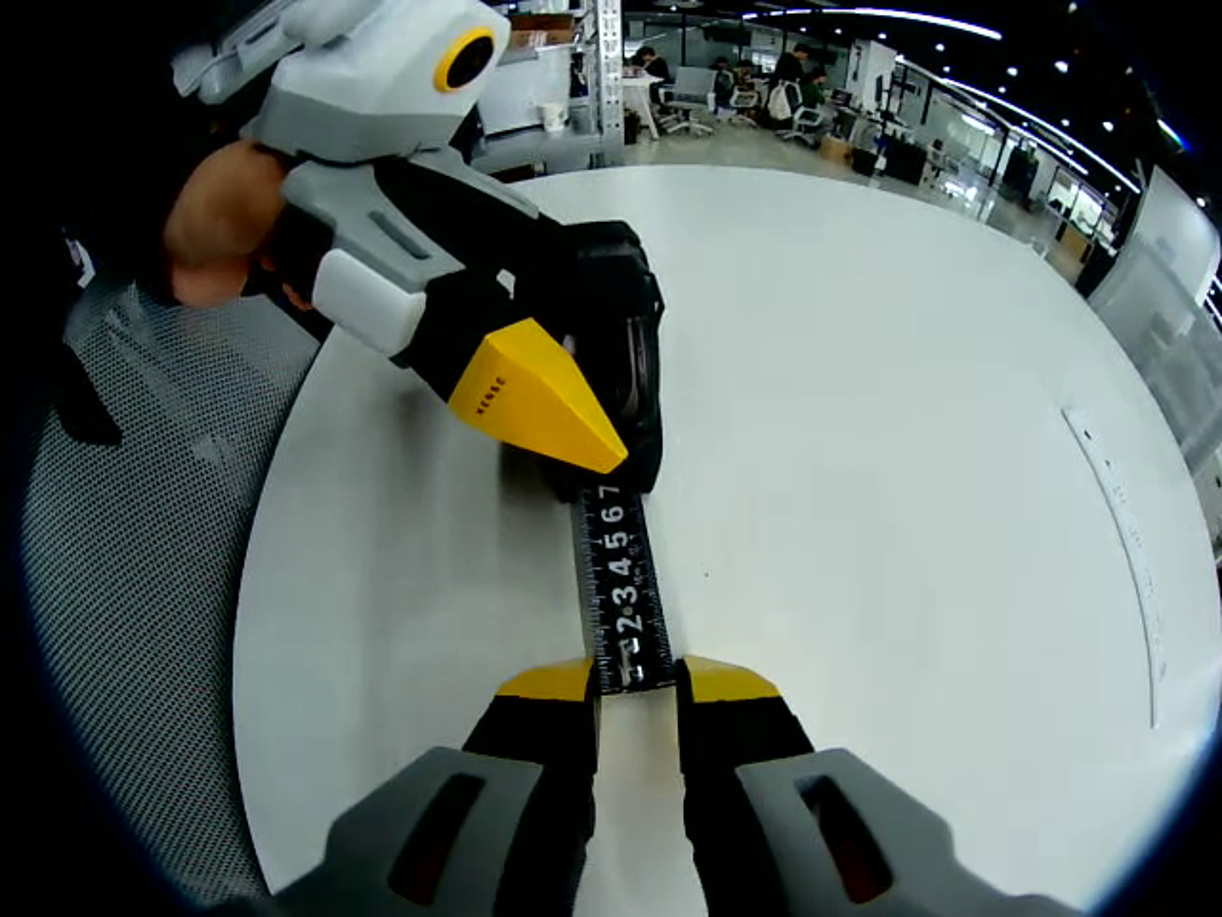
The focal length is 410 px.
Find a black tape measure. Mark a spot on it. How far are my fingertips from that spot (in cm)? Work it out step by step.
Where the fingertips would meet: at (638, 654), depth ≈ 12.5 cm
Black tape measure: at (617, 577), depth ≈ 12.8 cm
Ahead = object depth − fingertip depth = 12.8 − 12.5 = 0.3 cm
Right of the fingertips ≈ -0.7 cm
Down from the fingertips ≈ -2.7 cm
Distance = √(ahead² + right² + down²) = √(0.3² + (-0.7)² + (-2.7)²) = 2.8 cm
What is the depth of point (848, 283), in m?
0.246
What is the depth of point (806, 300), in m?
0.231
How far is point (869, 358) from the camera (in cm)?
20.2
